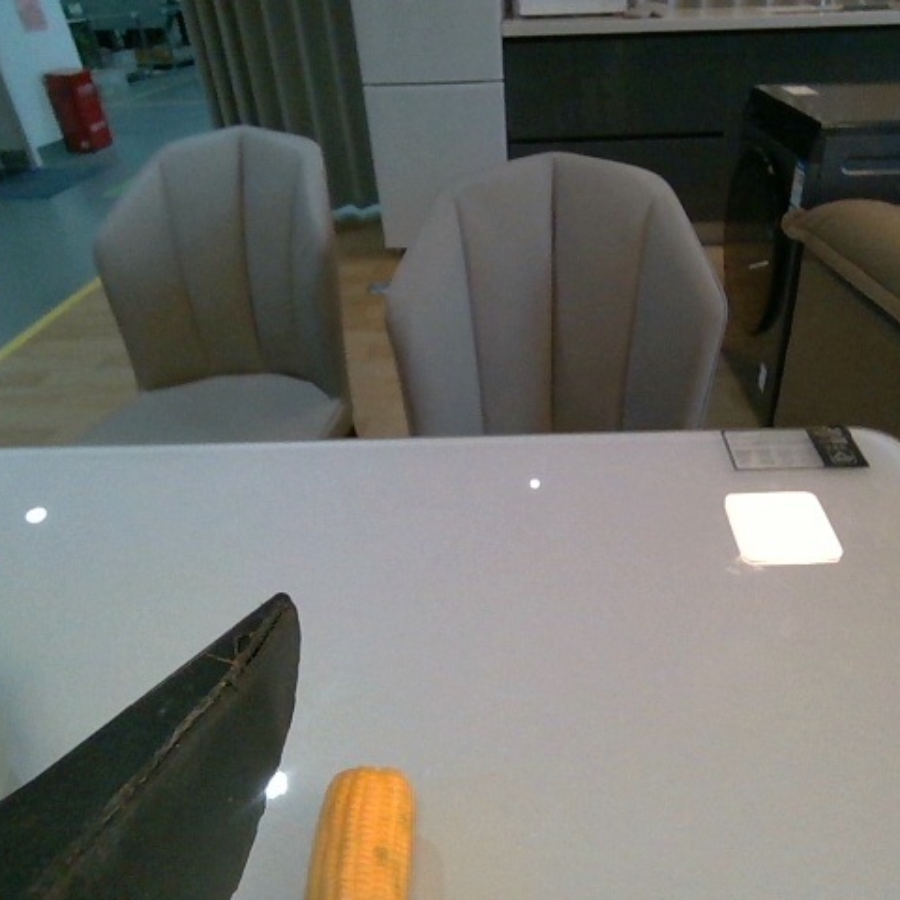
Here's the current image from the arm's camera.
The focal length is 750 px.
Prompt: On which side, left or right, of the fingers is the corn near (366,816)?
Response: left

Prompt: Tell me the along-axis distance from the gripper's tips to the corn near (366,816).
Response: roughly 6.3 inches

